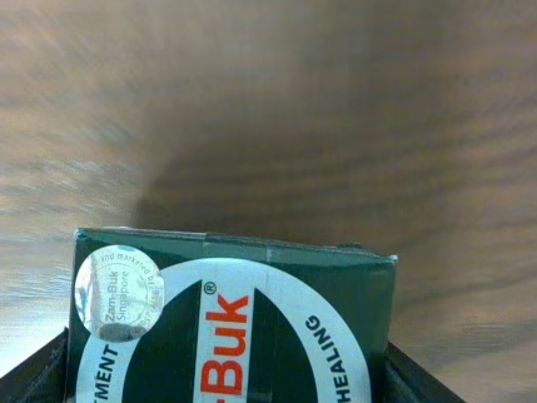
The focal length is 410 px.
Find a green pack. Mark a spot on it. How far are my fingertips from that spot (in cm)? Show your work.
Where the fingertips would meet: pixel (219, 365), depth ≈ 9.5 cm
Green pack: pixel (228, 326), depth ≈ 7.5 cm
Ahead = object depth − fingertip depth = 7.5 − 9.5 = -2.0 cm
Right of the fingertips ≈ 0.2 cm
Down from the fingertips ≈ -1.5 cm
Straight-line distance = √(ahead² + right² + down²) = √((-2.0)² + 0.2² + (-1.5)²) = 2.5 cm
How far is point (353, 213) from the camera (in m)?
0.113
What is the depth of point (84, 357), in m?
0.074
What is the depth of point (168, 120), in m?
0.113
